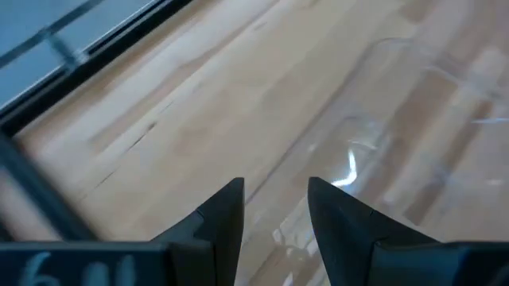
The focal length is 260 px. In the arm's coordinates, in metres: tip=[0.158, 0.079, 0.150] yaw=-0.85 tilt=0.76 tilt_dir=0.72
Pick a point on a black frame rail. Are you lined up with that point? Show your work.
Black frame rail: at (83, 63)
Where the gripper would land if lowered vertically: (267, 230)
Offset right in the picture ~ -0.217 m
Offset up in the picture ~ 0.189 m
Picture right, in the arm's axes = (cos(yaw), sin(yaw)) = (cos(-0.85), sin(-0.85)) = (0.660, -0.751)
Picture up, in the arm's axes = (-sin(yaw), cos(yaw)) = (0.751, 0.660)
Move = offset right * picture right + offset up * picture up = -0.217 * (0.660, -0.751) + 0.189 * (0.751, 0.660) = (-0.001, 0.288) m
Target = tip + move = (0.158, 0.079) + (-0.001, 0.288) = (0.157, 0.367) m
Length of the move = sqrt((-0.001)**2 + 0.288**2) = 0.288 m
Lined up (within 0.02 m)? 0.288 >= 0.02, so no
